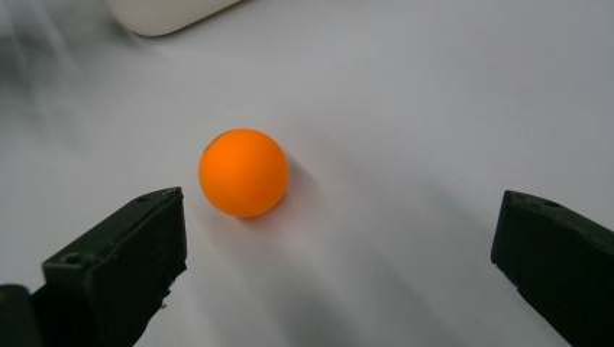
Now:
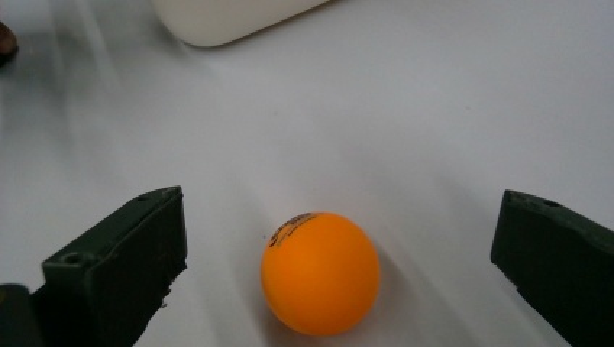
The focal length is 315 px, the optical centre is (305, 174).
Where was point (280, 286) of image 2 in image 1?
[208, 182]
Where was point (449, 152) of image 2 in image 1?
[351, 97]
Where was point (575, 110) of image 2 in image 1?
[447, 58]
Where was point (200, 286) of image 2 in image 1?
hidden
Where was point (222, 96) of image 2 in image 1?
[170, 73]
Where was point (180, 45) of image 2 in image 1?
[131, 36]
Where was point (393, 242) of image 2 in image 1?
[306, 162]
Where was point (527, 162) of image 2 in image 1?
[409, 98]
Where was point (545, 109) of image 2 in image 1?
[425, 59]
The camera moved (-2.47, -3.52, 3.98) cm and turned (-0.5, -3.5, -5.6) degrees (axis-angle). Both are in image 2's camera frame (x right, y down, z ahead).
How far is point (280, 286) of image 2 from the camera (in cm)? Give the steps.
Match in image 1: (208, 182)
Lens distortion: small
Without the rotation = (208, 182) rotated by (0.5, 3.5, 5.6) degrees = (229, 171)
Parallax in y = 171 - 286 = -115 px
Pixels from centre = 171 - 174 = -3 px
Depth = (focal length * move down - pixels from centre * move ahead) / parallax = (315 * (-3.52) - (-3) * 3.98) / (-115) = (-1108.8 - (-11.94)) / (-115) = -1096.86 / (-115) = 9.5 cm
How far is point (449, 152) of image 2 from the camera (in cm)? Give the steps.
Match in image 1: (351, 97)
Lens distortion: small
Without the rotation = (351, 97) rotated by (0.5, 3.5, 5.6) degrees = (379, 99)
Parallax in x = 379 - 449 = -70 px
Pixels from centre = 379 - 305 = 74 px
Depth = (focal length * move right - pixels from centre * move ahead) / parallax = (315 * (-2.47) - 74 * 3.98) / (-70) = (-778.05 - 294.52) / (-70) = -1072.57 / (-70) = 15.3 cm
